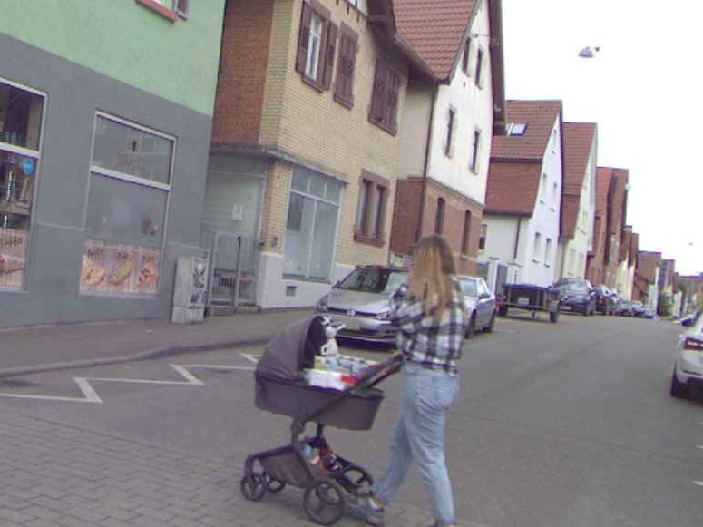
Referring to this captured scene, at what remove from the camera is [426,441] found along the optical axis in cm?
528

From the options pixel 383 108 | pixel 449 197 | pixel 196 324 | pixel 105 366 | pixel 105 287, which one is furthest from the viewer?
pixel 449 197

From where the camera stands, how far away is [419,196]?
30.3m

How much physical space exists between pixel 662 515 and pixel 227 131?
14.4 metres

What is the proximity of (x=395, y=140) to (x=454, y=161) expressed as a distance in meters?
6.44

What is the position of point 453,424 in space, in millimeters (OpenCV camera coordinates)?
(554, 889, 5334)

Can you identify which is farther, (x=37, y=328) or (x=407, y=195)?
(x=407, y=195)

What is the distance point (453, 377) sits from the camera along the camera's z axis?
17.2 feet

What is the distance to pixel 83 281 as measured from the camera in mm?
13438

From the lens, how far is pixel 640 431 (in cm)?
1097

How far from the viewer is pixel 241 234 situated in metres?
19.6

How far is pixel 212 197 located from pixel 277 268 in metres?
2.11

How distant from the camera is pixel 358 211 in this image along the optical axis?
24.4 m

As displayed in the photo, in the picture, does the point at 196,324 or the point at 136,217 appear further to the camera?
the point at 196,324

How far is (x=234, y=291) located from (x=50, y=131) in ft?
25.0

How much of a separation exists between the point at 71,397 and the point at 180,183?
25.2 feet

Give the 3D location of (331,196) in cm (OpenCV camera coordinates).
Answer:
(-57, -165, 2320)

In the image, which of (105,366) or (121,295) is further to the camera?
(121,295)

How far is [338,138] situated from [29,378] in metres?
14.2

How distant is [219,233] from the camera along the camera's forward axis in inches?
684

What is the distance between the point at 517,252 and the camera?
154 ft

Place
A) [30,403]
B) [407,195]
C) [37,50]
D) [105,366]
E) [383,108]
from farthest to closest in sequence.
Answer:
[407,195] > [383,108] > [37,50] > [105,366] > [30,403]

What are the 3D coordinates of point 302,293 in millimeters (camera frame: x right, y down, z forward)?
(-1206, 672, 21161)
